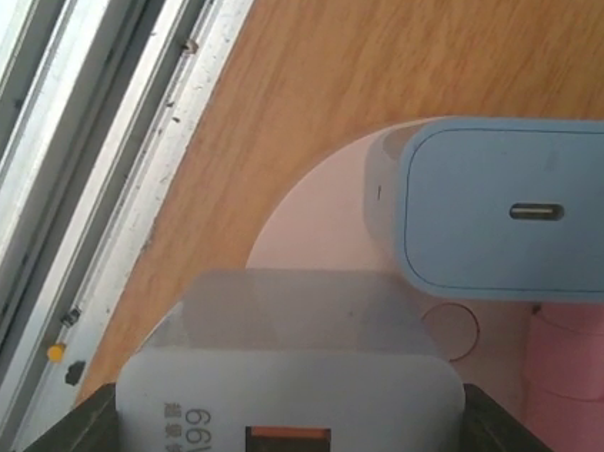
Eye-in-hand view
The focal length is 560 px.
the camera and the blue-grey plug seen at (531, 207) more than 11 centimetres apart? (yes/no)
no
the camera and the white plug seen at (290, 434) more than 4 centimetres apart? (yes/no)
yes
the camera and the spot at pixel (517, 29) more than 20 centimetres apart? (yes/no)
no
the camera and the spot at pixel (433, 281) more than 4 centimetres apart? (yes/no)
yes
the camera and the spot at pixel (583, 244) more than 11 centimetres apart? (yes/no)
no
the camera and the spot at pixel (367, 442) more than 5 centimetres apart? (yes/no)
yes
